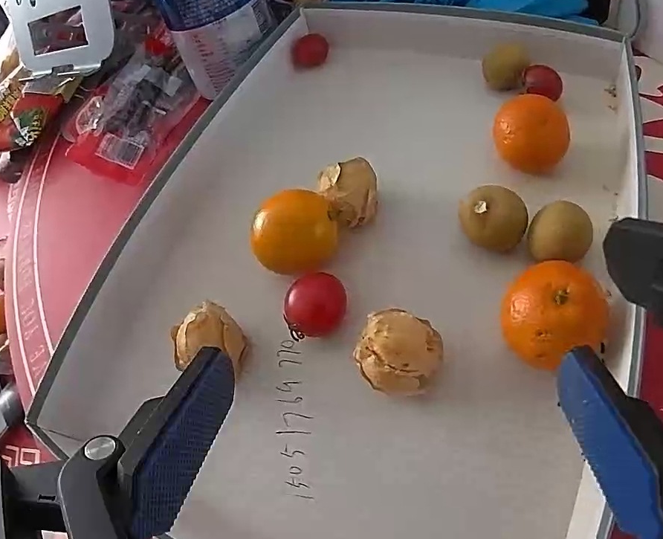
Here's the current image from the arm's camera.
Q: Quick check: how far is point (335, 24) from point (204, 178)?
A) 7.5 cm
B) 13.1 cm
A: B)
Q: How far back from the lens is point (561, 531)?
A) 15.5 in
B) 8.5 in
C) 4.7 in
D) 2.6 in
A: C)
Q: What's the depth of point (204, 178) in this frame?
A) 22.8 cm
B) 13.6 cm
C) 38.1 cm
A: A)
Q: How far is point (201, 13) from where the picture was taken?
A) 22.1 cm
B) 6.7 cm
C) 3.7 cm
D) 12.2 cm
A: A)
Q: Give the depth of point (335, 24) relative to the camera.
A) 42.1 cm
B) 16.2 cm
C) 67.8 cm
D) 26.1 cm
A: D)
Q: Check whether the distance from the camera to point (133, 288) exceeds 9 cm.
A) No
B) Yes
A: B)
